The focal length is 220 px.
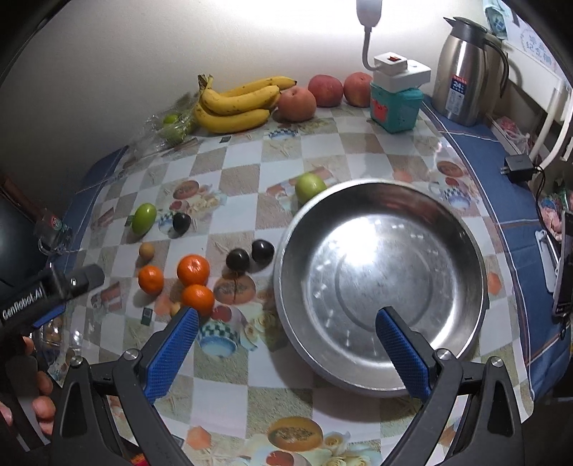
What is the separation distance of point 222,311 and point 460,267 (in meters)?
0.288

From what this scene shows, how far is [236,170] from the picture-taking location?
0.337m

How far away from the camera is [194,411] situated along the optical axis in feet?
0.600

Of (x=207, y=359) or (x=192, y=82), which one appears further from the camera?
(x=192, y=82)

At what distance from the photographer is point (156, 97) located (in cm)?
42.1

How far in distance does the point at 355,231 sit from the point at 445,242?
12.0 cm

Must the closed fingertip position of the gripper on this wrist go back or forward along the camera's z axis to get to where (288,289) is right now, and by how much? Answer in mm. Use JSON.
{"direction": "forward", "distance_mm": 84}

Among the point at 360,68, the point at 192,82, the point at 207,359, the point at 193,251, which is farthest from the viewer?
the point at 192,82

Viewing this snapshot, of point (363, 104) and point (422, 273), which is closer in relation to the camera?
point (422, 273)

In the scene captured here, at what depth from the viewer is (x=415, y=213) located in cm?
24.1

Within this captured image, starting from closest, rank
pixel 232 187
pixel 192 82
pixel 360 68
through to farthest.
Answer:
1. pixel 232 187
2. pixel 360 68
3. pixel 192 82

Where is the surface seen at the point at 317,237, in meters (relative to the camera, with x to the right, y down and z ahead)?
(0.036, -0.010, 0.251)

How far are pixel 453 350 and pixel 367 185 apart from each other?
213mm

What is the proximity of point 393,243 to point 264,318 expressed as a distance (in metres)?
0.172

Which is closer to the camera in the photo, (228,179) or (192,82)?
(228,179)

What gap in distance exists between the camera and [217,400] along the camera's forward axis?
189mm

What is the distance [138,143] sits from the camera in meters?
0.402

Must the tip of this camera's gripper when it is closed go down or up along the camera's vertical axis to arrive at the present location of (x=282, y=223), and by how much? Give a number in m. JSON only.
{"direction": "up", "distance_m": 0.066}

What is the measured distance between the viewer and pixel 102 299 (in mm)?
274

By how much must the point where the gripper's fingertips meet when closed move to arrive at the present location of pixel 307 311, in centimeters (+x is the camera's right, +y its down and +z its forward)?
(2.2, 3.0, 8.8)

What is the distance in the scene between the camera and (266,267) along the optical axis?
255 millimetres

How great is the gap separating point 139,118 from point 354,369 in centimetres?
76.3

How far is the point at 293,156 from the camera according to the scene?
12.99 inches

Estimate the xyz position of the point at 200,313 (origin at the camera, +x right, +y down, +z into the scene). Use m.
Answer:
(-0.094, 0.073, 0.221)

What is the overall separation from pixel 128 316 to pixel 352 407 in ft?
1.032

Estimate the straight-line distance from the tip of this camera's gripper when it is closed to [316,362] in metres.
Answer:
0.079

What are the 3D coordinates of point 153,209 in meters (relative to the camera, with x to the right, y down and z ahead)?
(-0.216, -0.060, 0.310)
